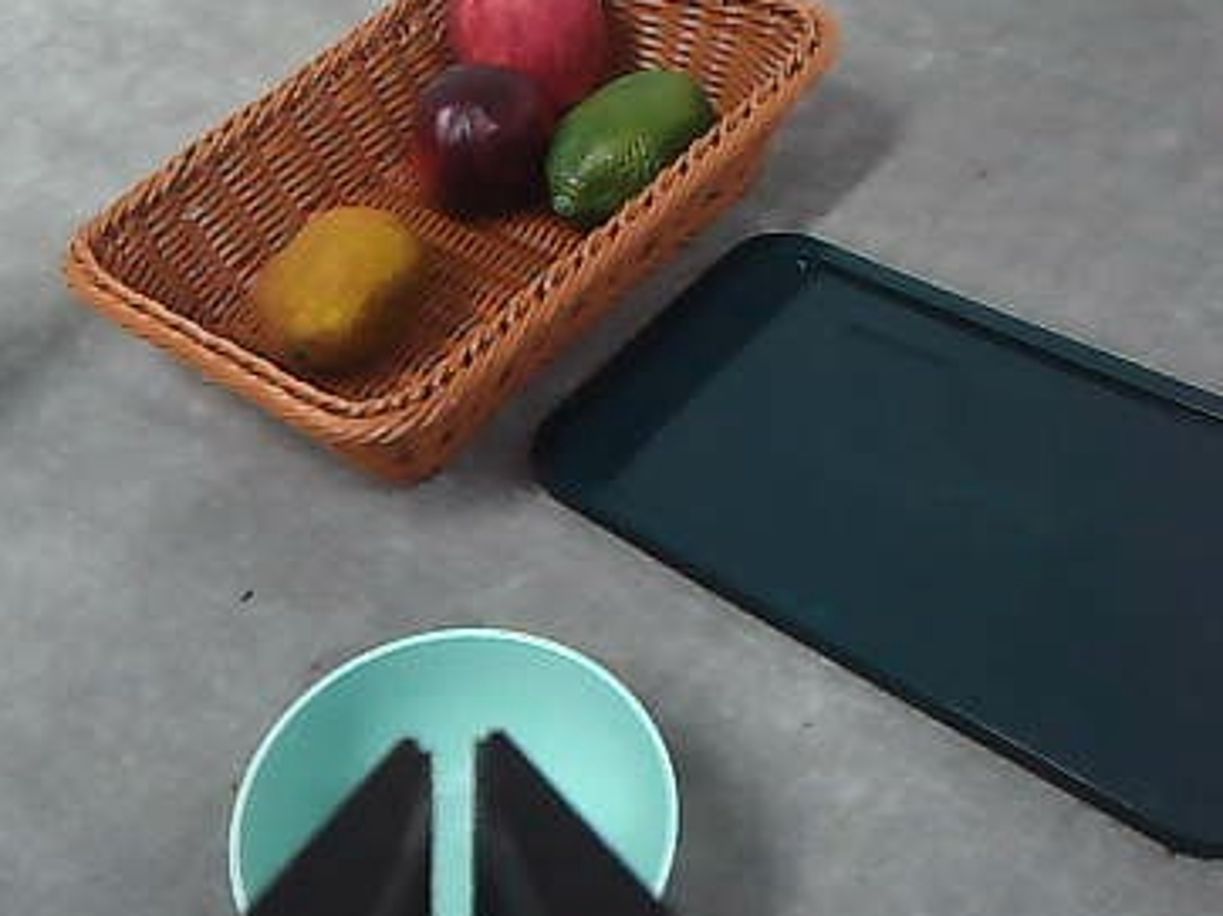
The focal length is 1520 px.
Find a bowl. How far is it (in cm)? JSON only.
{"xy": [606, 782], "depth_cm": 43.3}
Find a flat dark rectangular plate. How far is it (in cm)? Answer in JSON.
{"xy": [1011, 532], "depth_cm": 49.8}
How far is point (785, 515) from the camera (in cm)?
51.8
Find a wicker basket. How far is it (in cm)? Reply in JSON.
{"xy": [224, 278], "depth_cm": 63.7}
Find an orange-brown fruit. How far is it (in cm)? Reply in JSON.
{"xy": [342, 285], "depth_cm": 55.5}
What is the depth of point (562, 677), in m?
0.435
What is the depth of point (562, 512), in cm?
53.9
